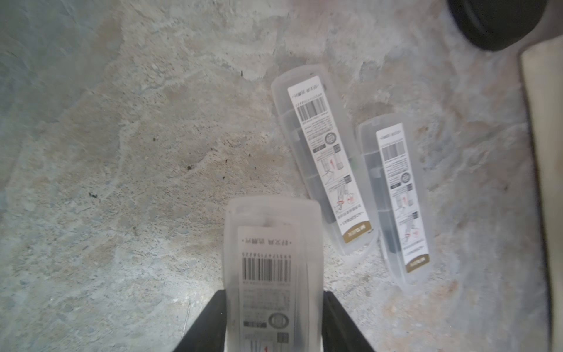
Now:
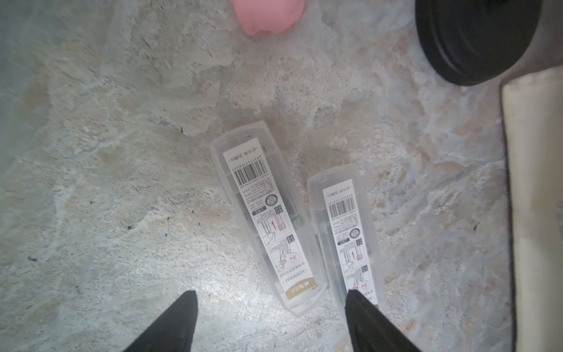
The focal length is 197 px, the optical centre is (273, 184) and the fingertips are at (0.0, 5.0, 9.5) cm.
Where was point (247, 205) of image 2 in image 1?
[308, 142]
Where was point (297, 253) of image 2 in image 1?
[354, 195]
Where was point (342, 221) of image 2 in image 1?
[394, 164]
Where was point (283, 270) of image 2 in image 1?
[341, 212]
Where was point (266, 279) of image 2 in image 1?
[321, 224]
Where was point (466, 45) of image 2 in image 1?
[491, 9]
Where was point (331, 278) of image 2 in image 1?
[382, 226]
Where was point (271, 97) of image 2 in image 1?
[322, 48]
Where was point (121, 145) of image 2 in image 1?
[185, 84]
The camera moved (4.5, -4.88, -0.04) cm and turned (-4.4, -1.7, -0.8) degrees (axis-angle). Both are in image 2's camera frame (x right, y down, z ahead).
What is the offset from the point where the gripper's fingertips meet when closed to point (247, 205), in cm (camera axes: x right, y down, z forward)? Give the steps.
In image 1: (308, 142)
Lens distortion: small
Without the rotation = (308, 142) rotated by (4.4, 1.7, 0.8) degrees = (316, 126)
Parallax in y = 126 - 205 = -79 px
Pixels from centre = 126 - 184 = -58 px
Depth = (focal length * move down - pixels from centre * move ahead) / parallax = (197 * (-4.88) - (-58) * (-0.04)) / (-79) = (-961.36 - 2.32) / (-79) = -963.68 / (-79) = 12.2 cm
Right of the camera = (x - centre x) * depth / focal length = (247 - 273) * 12.2 / 197 = -1.6 cm
Down from the camera = (y - centre y) * depth / focal length = (205 - 184) * 12.2 / 197 = 1.3 cm
Offset = (right, down, depth) - fingertips = (-1.6, 1.3, 12.2) - (0.0, 5.0, 9.5) = (-1.6, -3.7, 2.7) cm
Between the fingers? no
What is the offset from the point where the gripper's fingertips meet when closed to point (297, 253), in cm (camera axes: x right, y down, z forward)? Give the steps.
In image 1: (354, 195)
Lens distortion: small
Without the rotation = (354, 195) rotated by (4.4, 1.7, 0.8) degrees = (361, 181)
Parallax in y = 181 - 253 = -72 px
Pixels from centre = 181 - 184 = -3 px
Depth = (focal length * move down - pixels from centre * move ahead) / parallax = (197 * (-4.88) - (-3) * (-0.04)) / (-72) = (-961.36 - 0.12) / (-72) = -961.48 / (-72) = 13.4 cm
Right of the camera: about 1.6 cm
Down from the camera: about 4.4 cm
Offset = (right, down, depth) - fingertips = (1.6, 4.4, 13.4) - (0.0, 5.0, 9.5) = (1.6, -0.6, 3.9) cm
Between the fingers? no
